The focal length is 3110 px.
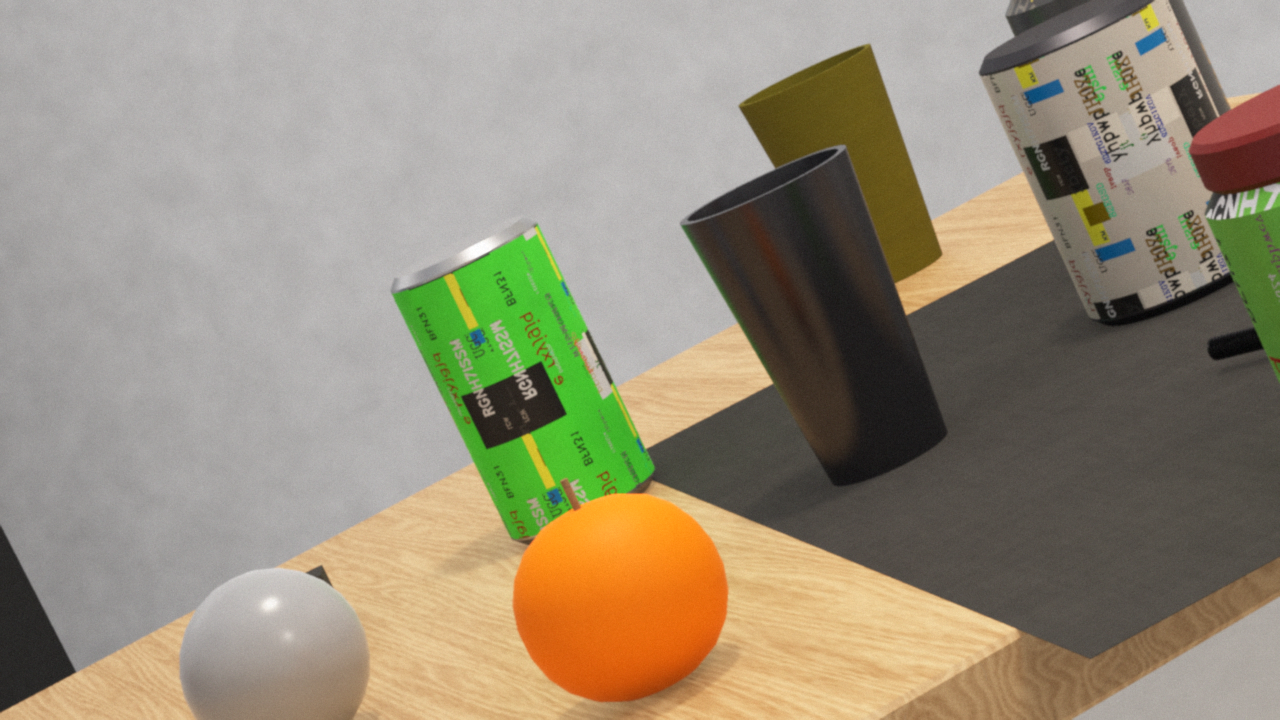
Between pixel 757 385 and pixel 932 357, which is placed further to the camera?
pixel 757 385

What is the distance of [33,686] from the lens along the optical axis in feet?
11.45

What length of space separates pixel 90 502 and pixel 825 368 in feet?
9.35

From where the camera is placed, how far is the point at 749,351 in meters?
1.49

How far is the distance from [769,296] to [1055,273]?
0.27 metres

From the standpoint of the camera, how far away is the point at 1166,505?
889 millimetres

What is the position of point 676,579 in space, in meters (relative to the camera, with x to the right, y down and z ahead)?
(0.011, 0.065, 0.924)

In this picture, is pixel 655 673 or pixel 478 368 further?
pixel 478 368

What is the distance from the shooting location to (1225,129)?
0.84 metres

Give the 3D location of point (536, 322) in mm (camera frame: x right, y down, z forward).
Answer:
(-41, -15, 1242)

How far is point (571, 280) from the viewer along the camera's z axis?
3.71 m

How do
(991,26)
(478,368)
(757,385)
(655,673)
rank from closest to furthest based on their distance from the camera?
(655,673) → (478,368) → (757,385) → (991,26)

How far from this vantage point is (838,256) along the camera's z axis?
108.0 cm

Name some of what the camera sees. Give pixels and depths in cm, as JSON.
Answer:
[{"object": "bolt", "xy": [1234, 344], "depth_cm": 100.2}, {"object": "cup", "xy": [822, 313], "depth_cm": 108.1}]

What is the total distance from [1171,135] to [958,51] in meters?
2.51

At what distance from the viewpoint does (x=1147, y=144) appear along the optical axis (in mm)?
1121

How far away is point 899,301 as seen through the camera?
43.41 inches

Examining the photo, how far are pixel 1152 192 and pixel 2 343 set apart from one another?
2.85 metres
